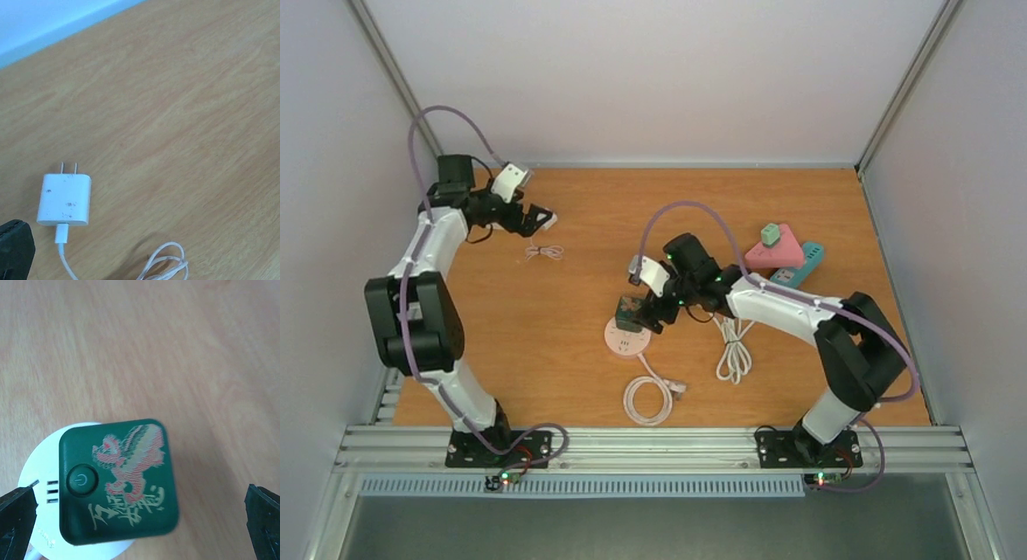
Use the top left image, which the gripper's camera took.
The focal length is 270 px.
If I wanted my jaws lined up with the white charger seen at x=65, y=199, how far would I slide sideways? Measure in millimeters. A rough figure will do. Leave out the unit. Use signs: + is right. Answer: -82
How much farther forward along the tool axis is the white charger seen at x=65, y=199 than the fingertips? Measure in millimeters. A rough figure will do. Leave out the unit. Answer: 117
